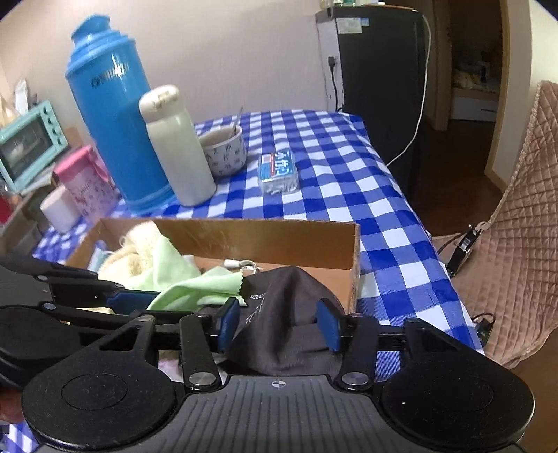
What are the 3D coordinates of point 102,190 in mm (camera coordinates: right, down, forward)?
(-350, -102, 428)

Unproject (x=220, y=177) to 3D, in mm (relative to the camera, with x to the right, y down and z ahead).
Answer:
(-100, -110, 437)

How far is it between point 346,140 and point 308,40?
0.678 m

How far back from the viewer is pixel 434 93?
1.789 metres

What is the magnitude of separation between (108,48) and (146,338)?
396mm

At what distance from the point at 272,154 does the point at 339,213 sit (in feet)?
0.515

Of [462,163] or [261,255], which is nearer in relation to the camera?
[261,255]

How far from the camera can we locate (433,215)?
4.153 ft

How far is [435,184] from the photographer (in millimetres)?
1446

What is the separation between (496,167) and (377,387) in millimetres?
2041

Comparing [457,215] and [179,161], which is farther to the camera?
[457,215]

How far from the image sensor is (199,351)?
7.1cm

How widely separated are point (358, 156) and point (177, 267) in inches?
13.23

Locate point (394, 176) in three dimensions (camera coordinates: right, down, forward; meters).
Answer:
(0.419, -0.232, 0.849)

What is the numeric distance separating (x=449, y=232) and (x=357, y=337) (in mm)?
1404

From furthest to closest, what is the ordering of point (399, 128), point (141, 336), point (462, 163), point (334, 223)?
point (462, 163) > point (399, 128) > point (334, 223) > point (141, 336)

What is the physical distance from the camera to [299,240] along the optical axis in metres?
0.245

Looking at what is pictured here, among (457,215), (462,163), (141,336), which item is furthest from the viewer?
(462,163)

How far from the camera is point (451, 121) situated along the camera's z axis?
2089 mm

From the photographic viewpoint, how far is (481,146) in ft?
5.609

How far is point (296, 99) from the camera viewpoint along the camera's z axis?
0.970 m

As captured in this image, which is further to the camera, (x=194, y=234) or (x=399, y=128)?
(x=399, y=128)

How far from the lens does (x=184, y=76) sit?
0.871 metres
